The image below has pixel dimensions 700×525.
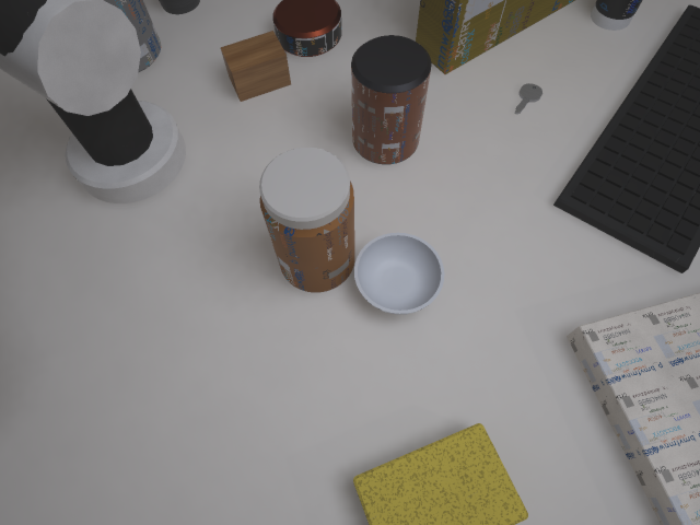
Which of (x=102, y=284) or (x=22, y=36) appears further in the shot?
(x=102, y=284)

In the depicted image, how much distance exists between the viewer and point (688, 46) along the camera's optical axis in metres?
0.582

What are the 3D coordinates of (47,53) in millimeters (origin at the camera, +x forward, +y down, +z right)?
(349, -153, -222)

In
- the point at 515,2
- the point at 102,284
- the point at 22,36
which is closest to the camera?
the point at 22,36

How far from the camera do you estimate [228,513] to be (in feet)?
1.246

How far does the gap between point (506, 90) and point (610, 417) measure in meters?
0.372

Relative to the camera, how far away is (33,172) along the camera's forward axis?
1.754 feet

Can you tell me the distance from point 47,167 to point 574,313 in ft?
1.884

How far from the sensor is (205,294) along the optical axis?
46.4cm

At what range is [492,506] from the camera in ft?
1.161

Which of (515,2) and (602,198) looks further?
(515,2)

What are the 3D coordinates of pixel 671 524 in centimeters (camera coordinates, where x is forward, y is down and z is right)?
(36.1, 19.1, 23.3)

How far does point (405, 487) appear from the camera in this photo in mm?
360

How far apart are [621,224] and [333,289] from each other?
28.4 centimetres

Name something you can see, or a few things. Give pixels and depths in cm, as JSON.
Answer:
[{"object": "jar", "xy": [310, 217], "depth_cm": 34.8}, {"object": "can", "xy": [307, 26], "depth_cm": 58.1}, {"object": "keyboard", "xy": [680, 137], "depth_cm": 51.9}]

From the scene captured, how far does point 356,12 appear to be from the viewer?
64.4 cm

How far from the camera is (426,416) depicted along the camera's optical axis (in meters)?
0.411

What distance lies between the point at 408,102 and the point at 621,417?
31.8 cm
